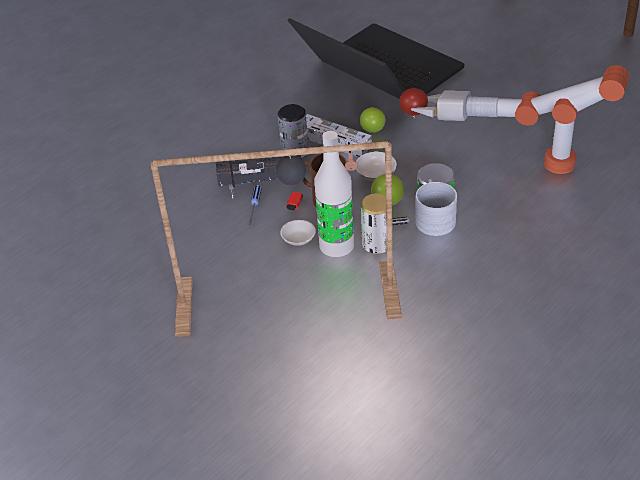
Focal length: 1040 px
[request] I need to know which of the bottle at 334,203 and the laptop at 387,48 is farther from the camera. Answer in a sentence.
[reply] From the camera's viewpoint, the farther of the bottle at 334,203 and the laptop at 387,48 is the laptop.
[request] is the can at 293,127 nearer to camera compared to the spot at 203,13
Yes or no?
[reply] yes
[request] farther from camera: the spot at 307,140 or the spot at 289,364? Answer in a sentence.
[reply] Of the spot at 307,140 and the spot at 289,364, the more remote from the camera is the spot at 307,140.
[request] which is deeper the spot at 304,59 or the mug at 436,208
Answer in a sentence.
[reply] Comparing how far the spot at 304,59 and the mug at 436,208 are from the camera, the farther is the spot at 304,59.
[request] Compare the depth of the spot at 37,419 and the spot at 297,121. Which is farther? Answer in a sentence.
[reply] Of the spot at 37,419 and the spot at 297,121, the one sitting further away is the spot at 297,121.
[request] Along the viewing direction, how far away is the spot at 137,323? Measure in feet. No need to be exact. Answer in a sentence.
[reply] The distance between the lens and the spot at 137,323 is 7 feet.
